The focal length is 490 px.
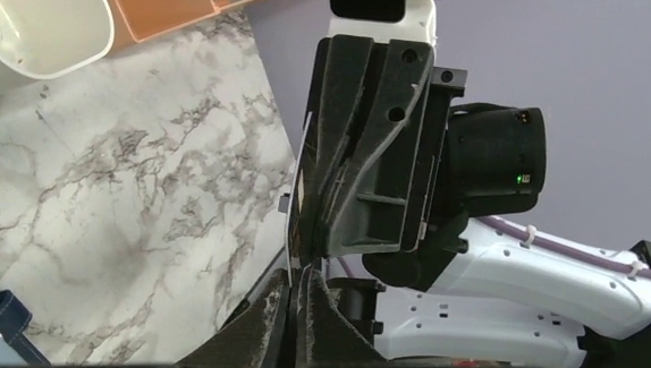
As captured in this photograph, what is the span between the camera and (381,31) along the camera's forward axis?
266 millimetres

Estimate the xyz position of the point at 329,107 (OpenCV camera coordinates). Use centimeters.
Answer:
(0.2, -3.5, 23.0)

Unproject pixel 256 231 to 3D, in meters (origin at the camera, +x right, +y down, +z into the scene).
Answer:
(-0.085, 0.059, 0.604)

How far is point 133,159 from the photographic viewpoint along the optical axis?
0.431m

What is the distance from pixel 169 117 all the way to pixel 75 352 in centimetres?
24.3

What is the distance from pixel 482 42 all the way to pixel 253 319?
2.092 feet

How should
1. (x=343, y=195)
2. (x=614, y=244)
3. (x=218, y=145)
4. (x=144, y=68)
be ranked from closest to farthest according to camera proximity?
(x=343, y=195), (x=144, y=68), (x=218, y=145), (x=614, y=244)

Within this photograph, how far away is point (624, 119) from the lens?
64.6 centimetres

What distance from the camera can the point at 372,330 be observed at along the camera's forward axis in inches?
18.23

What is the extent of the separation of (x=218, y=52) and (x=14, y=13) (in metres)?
0.288

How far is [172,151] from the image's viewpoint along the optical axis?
0.485 meters

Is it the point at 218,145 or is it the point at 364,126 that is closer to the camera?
the point at 364,126

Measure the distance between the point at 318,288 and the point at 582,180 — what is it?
2.207ft

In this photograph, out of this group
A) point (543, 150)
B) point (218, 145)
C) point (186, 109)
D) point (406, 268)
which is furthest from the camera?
point (218, 145)

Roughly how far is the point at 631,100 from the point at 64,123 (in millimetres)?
648

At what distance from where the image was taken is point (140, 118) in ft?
1.478

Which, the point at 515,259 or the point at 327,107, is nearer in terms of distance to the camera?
the point at 327,107

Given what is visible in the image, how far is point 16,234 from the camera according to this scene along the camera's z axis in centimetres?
31.5

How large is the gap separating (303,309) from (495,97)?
63.7 centimetres

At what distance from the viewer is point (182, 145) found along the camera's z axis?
50.0 cm

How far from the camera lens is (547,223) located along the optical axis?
0.720 meters

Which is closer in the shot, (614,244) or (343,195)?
(343,195)

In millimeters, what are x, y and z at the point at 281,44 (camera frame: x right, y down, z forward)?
(-63, -201, 725)
